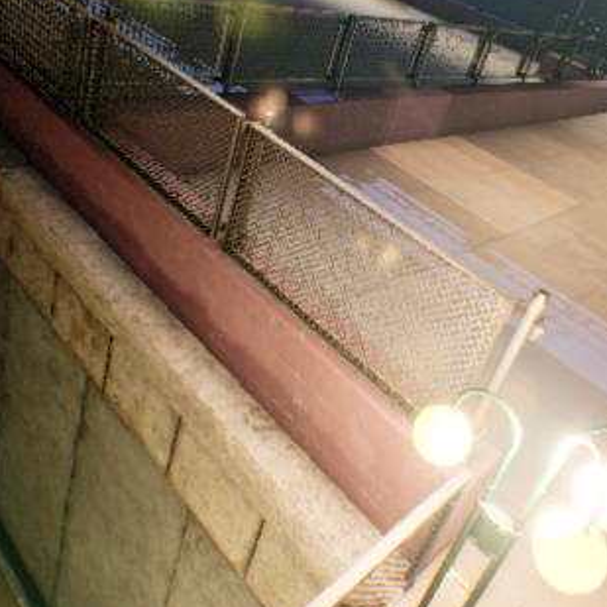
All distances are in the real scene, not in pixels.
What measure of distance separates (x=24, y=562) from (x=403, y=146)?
29.8 ft

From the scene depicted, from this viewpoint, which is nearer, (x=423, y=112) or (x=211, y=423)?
(x=211, y=423)

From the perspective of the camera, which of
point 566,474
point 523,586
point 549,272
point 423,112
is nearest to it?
point 523,586

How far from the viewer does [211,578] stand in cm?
638

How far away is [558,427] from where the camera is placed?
20.6 ft

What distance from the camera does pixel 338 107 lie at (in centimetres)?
969

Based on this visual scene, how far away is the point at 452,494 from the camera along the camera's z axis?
383 centimetres

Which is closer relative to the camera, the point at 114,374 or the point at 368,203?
the point at 368,203

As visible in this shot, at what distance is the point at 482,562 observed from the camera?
4.90 m

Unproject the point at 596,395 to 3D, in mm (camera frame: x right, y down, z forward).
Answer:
(3153, 933, 6846)

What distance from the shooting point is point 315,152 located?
9.99 meters

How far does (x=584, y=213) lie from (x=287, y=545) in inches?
340

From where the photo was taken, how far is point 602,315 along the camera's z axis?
8281 millimetres

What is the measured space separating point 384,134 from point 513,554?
25.5ft

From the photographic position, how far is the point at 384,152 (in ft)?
36.1

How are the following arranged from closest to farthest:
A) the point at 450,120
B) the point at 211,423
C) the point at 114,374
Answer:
the point at 211,423 < the point at 114,374 < the point at 450,120

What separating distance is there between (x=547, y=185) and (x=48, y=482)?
9.73 meters

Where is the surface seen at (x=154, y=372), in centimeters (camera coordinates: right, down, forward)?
(-129, 54, 582)

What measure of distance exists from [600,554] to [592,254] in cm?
818

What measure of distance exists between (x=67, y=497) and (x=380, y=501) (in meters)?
5.22

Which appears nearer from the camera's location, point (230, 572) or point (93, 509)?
point (230, 572)

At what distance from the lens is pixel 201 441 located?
5525 mm

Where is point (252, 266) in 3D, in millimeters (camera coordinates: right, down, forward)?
(-400, -342, 5152)
